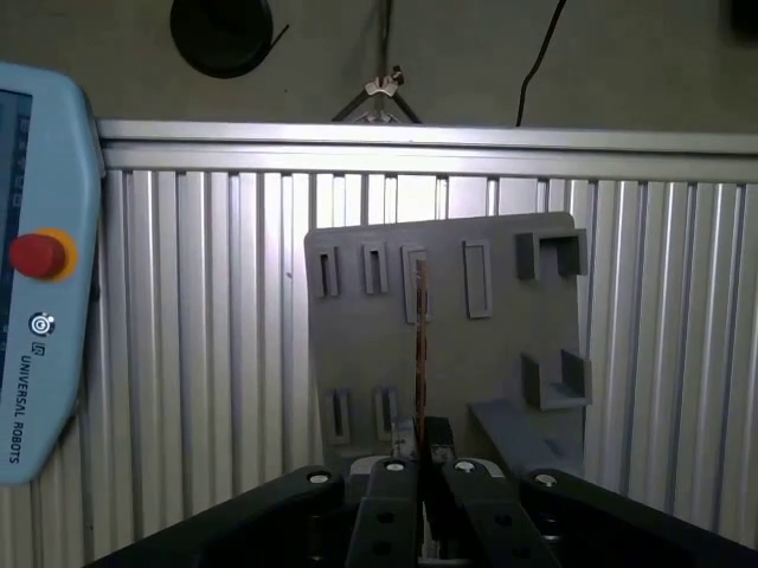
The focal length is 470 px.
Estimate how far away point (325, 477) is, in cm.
11.2
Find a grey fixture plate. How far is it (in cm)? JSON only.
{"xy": [498, 354], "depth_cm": 36.2}
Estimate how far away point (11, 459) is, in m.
0.330
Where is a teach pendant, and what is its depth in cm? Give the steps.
Location: (37, 297)
Opposite edges: (52, 71), (52, 450)
Apparent size = 450 - 71 = 379 px
Physical size ≈ 26.4 cm
Distance = focal length × physical size / apparent size = 470 × 26.4 / 379 = 32.7 cm
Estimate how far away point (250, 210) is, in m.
0.353
